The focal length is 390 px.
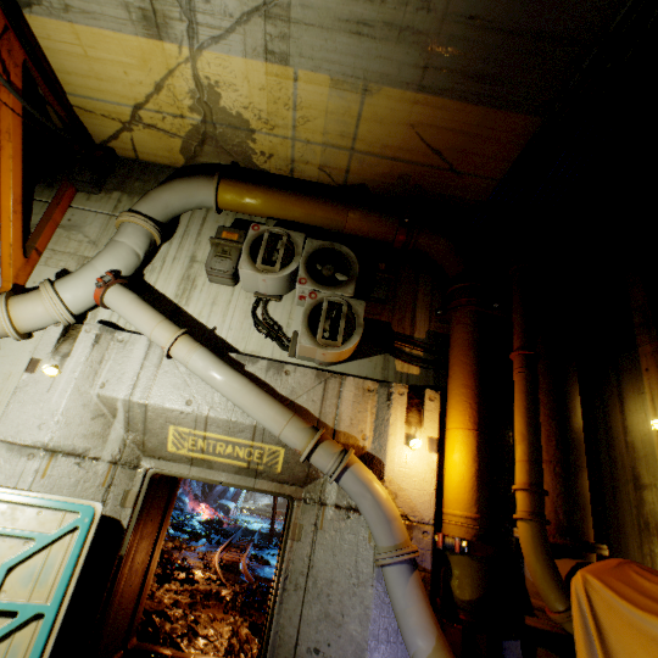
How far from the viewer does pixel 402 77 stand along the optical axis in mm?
4579

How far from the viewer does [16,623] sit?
3450 millimetres

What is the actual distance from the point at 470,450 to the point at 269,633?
317 cm

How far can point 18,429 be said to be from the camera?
14.3 feet

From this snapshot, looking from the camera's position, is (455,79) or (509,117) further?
(509,117)

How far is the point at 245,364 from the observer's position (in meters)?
5.10

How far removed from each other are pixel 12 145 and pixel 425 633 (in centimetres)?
713

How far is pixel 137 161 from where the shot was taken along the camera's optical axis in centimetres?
652

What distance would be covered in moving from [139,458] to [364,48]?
5.66 metres

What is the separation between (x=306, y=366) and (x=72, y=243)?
13.3ft

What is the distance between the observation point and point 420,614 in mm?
3716

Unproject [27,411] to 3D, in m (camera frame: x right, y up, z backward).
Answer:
(-3.53, -0.96, -4.45)

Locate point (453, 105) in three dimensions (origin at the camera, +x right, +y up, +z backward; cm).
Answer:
(153, 276, -481)

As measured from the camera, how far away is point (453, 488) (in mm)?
4570

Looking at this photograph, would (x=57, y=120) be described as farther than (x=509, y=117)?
Yes

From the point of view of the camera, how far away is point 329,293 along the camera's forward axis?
5.29m

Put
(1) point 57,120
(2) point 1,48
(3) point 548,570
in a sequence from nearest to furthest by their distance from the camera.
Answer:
(3) point 548,570, (2) point 1,48, (1) point 57,120

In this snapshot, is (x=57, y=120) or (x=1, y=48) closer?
(x=1, y=48)

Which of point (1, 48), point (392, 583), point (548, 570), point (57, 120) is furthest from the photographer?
point (57, 120)

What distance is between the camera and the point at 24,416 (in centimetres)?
442

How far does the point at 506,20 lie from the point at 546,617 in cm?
594

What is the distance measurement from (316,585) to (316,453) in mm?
1531

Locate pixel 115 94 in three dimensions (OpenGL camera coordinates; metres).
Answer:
(-3.05, 3.33, -5.36)
